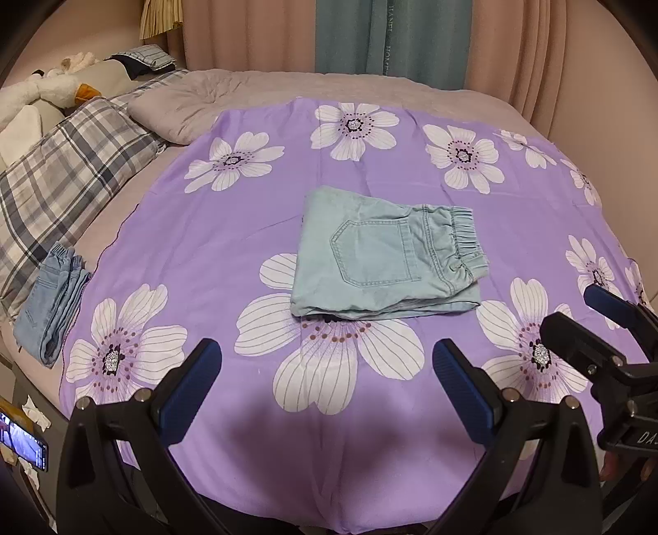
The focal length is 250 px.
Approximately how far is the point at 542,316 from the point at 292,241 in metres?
0.402

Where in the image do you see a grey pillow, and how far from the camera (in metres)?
(185,107), 0.619 metres

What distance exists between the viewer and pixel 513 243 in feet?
1.230

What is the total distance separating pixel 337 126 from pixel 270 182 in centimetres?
25.2

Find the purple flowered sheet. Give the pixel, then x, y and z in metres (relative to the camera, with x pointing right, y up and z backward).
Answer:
(230, 230), at (-0.162, 0.063, -0.384)

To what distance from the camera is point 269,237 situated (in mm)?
374

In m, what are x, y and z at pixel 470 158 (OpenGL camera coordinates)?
(0.356, 0.281, -0.524)

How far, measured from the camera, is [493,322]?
0.276m

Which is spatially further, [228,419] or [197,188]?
[197,188]

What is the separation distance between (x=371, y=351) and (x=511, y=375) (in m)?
0.182

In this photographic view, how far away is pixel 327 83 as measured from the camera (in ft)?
2.891

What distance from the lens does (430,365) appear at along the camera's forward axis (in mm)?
245

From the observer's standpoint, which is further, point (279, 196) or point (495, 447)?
point (279, 196)

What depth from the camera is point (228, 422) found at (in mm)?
200

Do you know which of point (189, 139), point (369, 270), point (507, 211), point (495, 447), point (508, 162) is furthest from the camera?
point (189, 139)

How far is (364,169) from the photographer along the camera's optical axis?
500 millimetres

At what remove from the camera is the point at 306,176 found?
48.7 centimetres

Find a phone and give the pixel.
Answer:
(24, 438)

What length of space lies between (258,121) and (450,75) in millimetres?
1119

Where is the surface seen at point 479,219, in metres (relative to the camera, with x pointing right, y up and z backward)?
(0.284, 0.094, -0.413)
